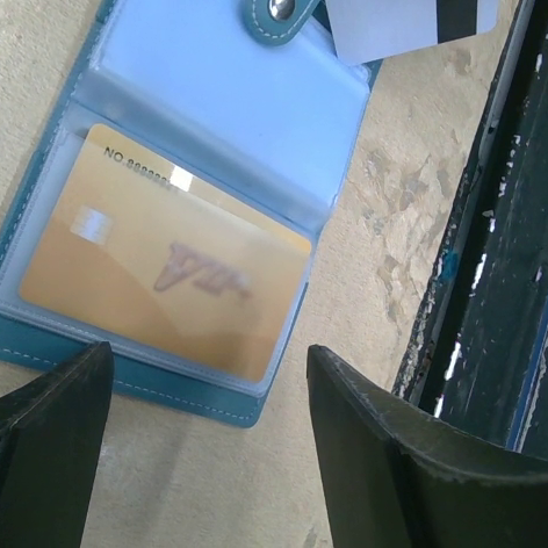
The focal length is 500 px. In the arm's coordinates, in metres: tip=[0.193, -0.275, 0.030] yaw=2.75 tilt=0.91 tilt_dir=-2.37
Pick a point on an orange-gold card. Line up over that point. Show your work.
Orange-gold card: pixel (166, 264)
Where the gripper would land: (191, 348)
Gap right in the image ≈ -0.009 m
Gap up in the image ≈ 0.028 m
Image right, in the arm's axes = (cos(yaw), sin(yaw)) = (cos(2.75), sin(2.75)) = (-0.924, 0.382)
Image up, in the arm's axes = (-sin(yaw), cos(yaw)) = (-0.382, -0.924)
Move = gap right * image right + gap up * image up = -0.009 * (-0.924, 0.382) + 0.028 * (-0.382, -0.924) = (-0.002, -0.029) m
Goal = tip + move = (0.193, -0.275) + (-0.002, -0.029) = (0.191, -0.304) m
Length of the move = sqrt((-0.002)^2 + (-0.029)^2) = 0.029 m
Lined up already (within 0.02 m)? 0.029 >= 0.02, so no
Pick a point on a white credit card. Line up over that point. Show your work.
White credit card: pixel (388, 22)
Where the gripper would land: (191, 348)
Gap right in the image ≈ 0.067 m
Gap up in the image ≈ 0.111 m
Image right, in the arm's axes = (cos(yaw), sin(yaw)) = (cos(2.75), sin(2.75)) = (-0.924, 0.382)
Image up, in the arm's axes = (-sin(yaw), cos(yaw)) = (-0.382, -0.924)
Move = gap right * image right + gap up * image up = 0.067 * (-0.924, 0.382) + 0.111 * (-0.382, -0.924) = (-0.104, -0.077) m
Goal = tip + move = (0.193, -0.275) + (-0.104, -0.077) = (0.089, -0.352) m
Length of the move = sqrt((-0.104)^2 + (-0.077)^2) = 0.129 m
Lined up already (within 0.02 m)? 0.129 >= 0.02, so no
